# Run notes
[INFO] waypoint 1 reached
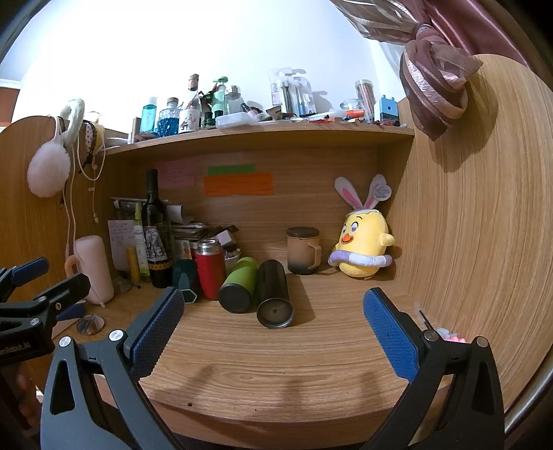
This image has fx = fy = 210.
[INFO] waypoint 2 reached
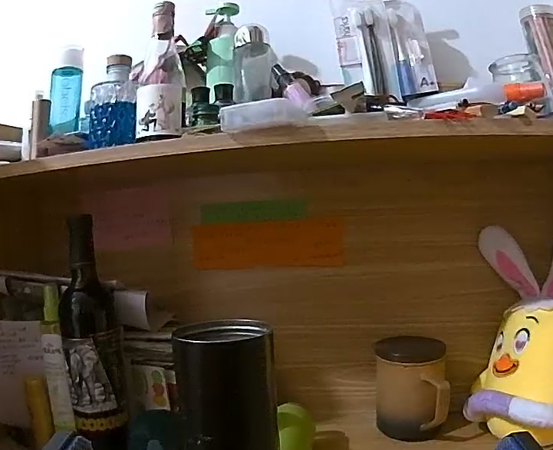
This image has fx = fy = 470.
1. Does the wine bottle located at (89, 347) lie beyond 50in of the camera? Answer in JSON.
{"result": false}
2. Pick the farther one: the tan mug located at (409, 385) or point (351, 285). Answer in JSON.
{"result": "point (351, 285)"}
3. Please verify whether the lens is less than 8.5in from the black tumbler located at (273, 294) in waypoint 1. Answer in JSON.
{"result": false}
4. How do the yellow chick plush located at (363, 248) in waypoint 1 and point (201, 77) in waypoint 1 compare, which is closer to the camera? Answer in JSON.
{"result": "yellow chick plush located at (363, 248) in waypoint 1"}
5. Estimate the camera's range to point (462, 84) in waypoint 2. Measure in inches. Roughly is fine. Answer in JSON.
{"result_in": 24}
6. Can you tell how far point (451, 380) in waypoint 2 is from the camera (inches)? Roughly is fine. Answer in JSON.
{"result_in": 23}
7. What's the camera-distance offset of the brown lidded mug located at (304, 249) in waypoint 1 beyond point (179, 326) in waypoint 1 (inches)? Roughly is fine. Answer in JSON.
{"result_in": 8}
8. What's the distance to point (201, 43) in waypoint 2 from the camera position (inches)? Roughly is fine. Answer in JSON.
{"result_in": 23}
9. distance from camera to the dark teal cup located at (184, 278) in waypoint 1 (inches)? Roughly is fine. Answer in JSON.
{"result_in": 17}
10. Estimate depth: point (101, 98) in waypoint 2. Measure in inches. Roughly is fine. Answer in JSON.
{"result_in": 19}
